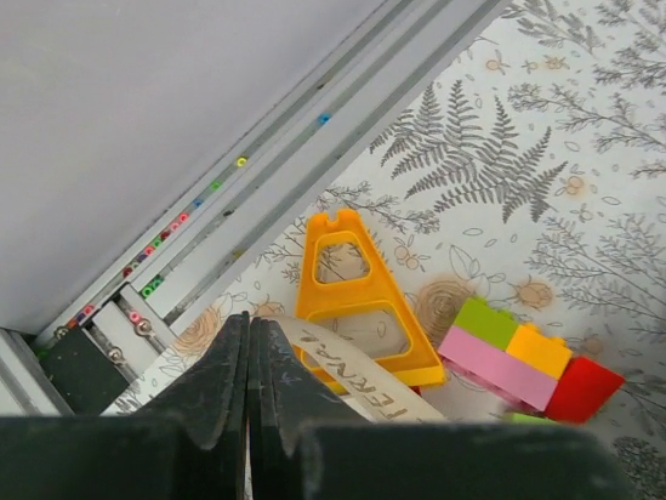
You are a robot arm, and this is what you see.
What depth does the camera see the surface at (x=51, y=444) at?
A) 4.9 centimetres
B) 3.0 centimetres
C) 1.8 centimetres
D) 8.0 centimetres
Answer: B
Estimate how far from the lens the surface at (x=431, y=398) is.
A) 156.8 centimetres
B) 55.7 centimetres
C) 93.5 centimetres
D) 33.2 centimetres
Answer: D
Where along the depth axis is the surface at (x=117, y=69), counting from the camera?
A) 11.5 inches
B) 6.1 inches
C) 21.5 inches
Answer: A
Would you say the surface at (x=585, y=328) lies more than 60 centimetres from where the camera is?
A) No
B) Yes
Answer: A
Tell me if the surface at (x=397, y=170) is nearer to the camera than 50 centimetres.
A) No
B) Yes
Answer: B
